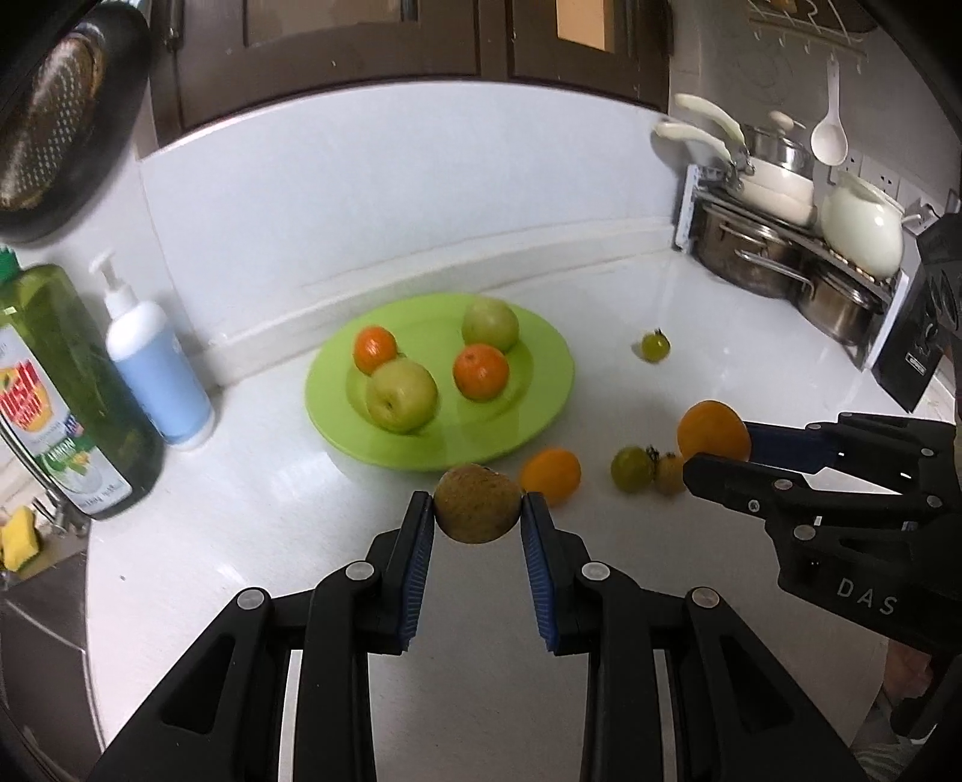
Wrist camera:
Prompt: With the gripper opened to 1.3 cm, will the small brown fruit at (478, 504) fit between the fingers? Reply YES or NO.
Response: NO

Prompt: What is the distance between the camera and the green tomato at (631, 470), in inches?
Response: 8.3

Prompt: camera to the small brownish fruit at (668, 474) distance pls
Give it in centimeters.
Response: 20.7

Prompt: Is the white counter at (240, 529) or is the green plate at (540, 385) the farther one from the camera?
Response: green plate

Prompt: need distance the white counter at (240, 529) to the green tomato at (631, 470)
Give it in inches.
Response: 10.2

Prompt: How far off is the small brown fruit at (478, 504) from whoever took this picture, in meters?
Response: 0.109

